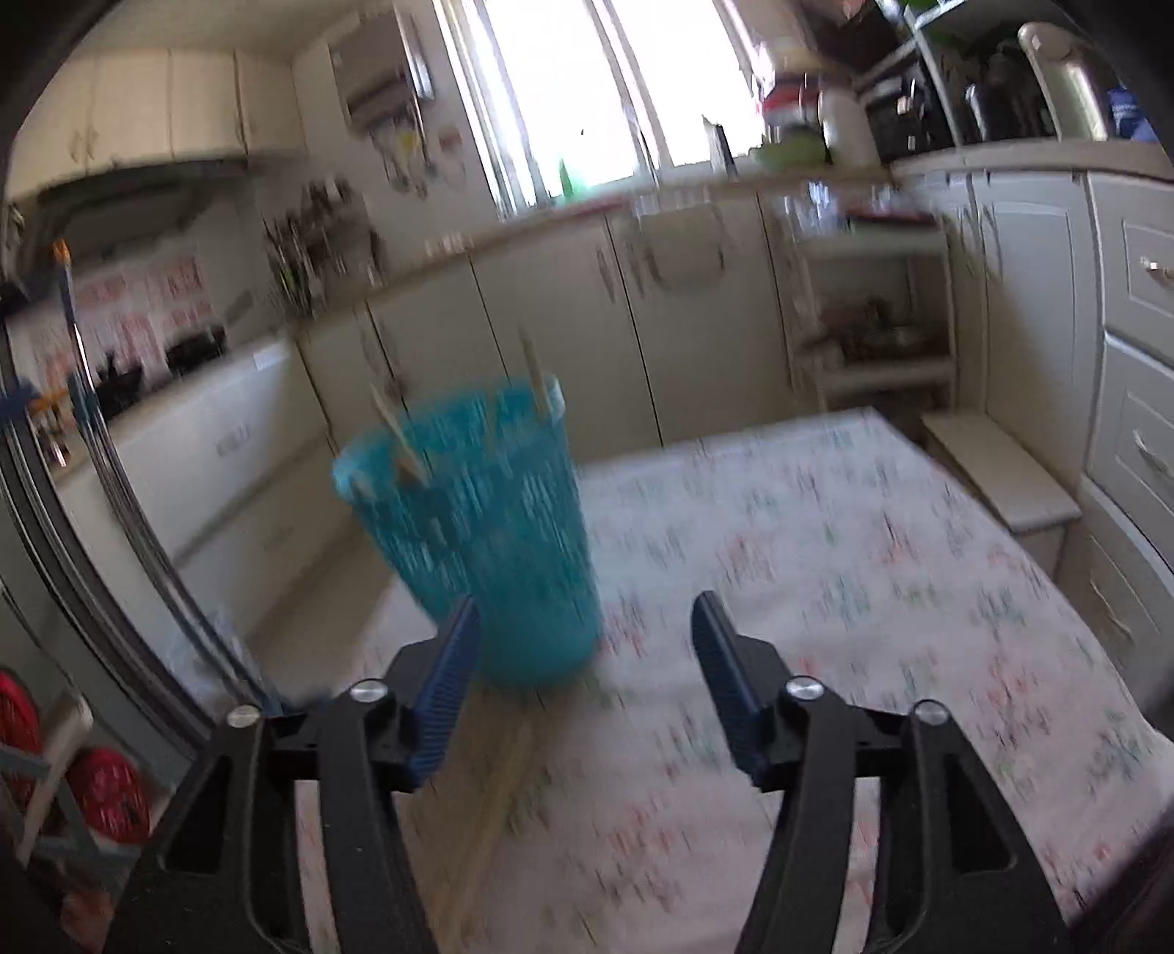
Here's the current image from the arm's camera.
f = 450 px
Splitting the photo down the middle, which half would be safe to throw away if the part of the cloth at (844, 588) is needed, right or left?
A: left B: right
A
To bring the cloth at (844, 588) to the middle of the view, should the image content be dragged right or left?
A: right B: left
B
